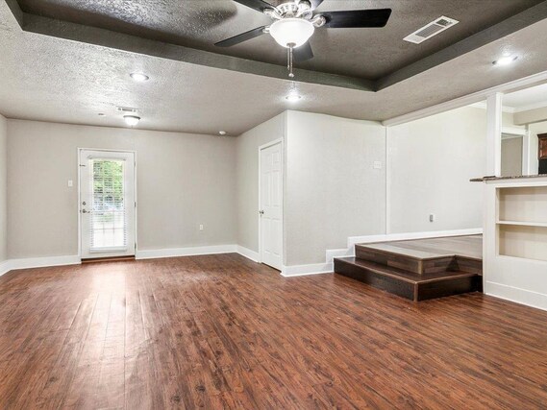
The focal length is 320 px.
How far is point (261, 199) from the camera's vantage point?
5923 millimetres

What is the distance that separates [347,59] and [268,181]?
2.56m

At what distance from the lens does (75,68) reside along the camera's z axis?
130 inches

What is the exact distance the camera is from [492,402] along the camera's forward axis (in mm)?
1864

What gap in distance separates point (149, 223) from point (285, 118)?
3528 mm

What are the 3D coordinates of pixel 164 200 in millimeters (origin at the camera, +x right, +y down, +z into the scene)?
(-2238, -97, 6587)

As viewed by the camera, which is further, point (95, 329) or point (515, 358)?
point (95, 329)

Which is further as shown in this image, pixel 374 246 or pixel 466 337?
pixel 374 246

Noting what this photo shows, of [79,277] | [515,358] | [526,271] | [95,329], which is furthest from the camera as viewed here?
[79,277]

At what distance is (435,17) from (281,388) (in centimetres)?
312

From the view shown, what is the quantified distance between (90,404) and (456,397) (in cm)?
214

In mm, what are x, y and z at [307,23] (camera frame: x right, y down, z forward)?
(235, -1269, 2250)

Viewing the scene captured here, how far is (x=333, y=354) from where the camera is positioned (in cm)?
245

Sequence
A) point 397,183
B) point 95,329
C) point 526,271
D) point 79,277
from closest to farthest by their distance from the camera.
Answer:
point 95,329 → point 526,271 → point 79,277 → point 397,183

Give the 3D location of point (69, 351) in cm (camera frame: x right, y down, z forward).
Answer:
(-160, 116, 251)

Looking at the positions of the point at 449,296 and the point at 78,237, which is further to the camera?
the point at 78,237

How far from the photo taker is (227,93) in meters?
4.14

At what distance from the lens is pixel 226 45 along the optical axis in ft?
8.62

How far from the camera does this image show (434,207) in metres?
6.18

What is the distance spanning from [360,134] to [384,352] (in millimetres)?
3887

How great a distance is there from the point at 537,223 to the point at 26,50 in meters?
5.39

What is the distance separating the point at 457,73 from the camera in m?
3.52

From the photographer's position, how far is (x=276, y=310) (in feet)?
11.3
